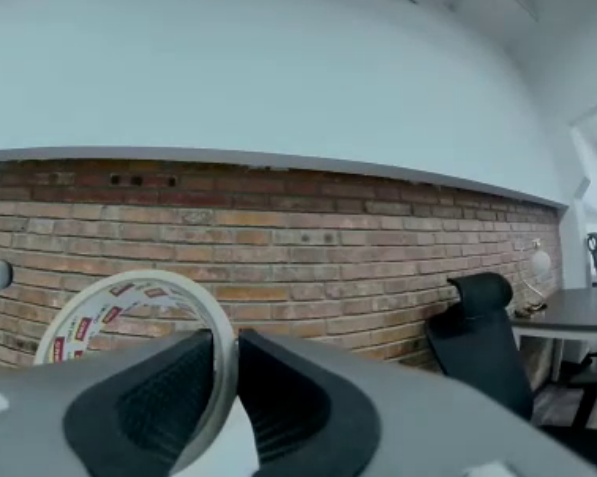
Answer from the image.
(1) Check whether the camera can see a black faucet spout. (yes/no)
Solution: No.
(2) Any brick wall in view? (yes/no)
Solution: Yes.
